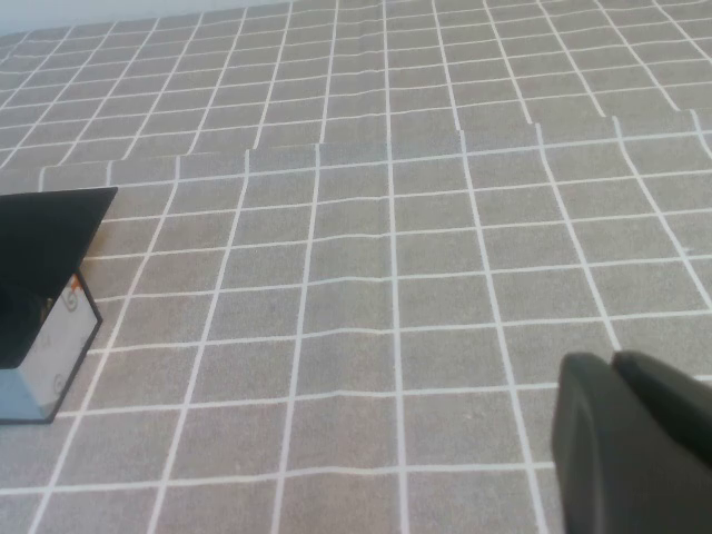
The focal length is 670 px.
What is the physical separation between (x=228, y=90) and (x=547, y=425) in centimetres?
42.0

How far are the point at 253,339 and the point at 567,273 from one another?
6.46 inches

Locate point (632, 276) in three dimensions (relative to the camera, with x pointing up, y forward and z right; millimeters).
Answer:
(2, 339, 139)

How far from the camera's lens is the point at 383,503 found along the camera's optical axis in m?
0.260

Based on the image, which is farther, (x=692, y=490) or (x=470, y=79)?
(x=470, y=79)

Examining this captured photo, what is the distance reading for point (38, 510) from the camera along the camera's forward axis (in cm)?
27.9

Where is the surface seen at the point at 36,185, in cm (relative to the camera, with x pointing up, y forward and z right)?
(6.8, 48.2, -22.5)

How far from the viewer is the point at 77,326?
0.343 m

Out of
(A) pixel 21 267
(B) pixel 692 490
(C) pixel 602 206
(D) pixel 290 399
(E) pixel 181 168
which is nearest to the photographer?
(B) pixel 692 490

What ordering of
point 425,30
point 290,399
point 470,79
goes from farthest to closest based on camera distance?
point 425,30
point 470,79
point 290,399

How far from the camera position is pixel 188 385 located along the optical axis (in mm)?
321

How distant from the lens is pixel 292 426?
0.294m

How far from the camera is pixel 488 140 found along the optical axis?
458 mm

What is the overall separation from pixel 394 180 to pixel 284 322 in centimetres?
13.8

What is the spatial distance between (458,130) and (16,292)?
0.989 feet

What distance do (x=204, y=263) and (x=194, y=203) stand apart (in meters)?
0.068

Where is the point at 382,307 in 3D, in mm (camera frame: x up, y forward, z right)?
(-13, 345, 15)

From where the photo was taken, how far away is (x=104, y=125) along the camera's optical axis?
557 millimetres

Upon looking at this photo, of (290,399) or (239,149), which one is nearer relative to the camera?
(290,399)

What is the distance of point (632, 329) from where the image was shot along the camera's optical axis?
1.024 feet

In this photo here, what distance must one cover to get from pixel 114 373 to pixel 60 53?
1.655 feet

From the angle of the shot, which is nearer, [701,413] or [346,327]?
[701,413]

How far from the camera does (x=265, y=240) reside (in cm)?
40.3
